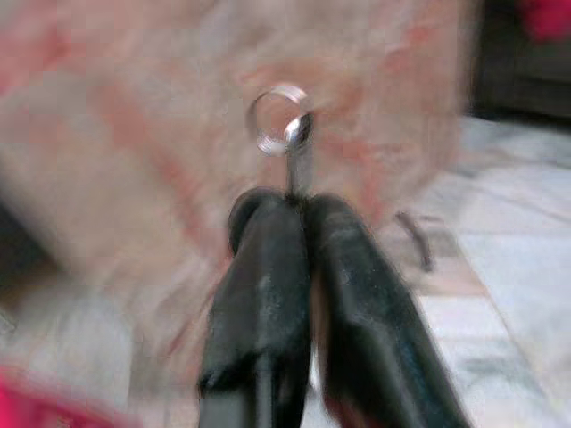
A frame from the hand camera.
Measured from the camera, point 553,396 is 72.2 centimeters away.
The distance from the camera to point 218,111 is 46.0 centimeters.
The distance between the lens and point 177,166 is 44.9 centimeters.
